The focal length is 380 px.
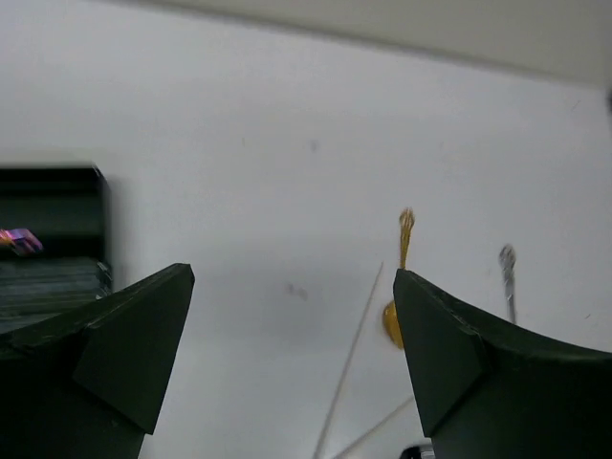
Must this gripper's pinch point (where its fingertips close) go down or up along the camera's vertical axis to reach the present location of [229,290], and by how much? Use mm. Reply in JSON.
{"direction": "down", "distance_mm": 42}

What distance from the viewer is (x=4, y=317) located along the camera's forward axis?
31.9cm

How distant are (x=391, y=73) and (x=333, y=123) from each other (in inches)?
4.78

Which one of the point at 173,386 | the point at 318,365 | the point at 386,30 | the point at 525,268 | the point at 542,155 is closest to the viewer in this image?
the point at 173,386

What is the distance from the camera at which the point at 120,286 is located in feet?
1.165

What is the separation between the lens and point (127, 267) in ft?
1.181

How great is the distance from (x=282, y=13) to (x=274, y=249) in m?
0.267

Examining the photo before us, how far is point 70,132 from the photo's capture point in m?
0.365

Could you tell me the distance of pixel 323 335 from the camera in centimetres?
40.8

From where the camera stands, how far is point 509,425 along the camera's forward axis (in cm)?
6.7

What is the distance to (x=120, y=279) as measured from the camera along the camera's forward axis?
14.02 inches

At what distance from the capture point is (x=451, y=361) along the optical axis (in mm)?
91

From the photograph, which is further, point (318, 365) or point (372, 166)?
point (372, 166)

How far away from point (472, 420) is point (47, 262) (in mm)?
372

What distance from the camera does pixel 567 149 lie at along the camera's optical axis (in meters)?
0.584

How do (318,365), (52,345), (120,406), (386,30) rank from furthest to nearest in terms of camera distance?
(386,30) > (318,365) > (120,406) > (52,345)

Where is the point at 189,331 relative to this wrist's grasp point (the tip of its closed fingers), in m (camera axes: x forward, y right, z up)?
(0.217, -0.108, -0.080)

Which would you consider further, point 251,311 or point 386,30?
point 386,30

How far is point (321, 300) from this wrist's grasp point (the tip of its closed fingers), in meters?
0.272

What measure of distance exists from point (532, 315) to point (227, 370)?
406 mm

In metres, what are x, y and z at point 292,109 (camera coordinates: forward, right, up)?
(0.446, -0.016, 0.147)

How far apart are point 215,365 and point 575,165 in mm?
602

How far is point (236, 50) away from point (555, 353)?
45.7 centimetres

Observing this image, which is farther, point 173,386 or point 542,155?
point 542,155

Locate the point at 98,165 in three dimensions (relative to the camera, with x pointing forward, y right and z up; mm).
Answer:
(368, -206, 66)

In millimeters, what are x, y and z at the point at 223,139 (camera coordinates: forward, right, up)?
(413, -91, 103)

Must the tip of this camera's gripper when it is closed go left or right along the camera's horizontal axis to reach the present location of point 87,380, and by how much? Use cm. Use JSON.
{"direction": "left", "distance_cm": 4.1}
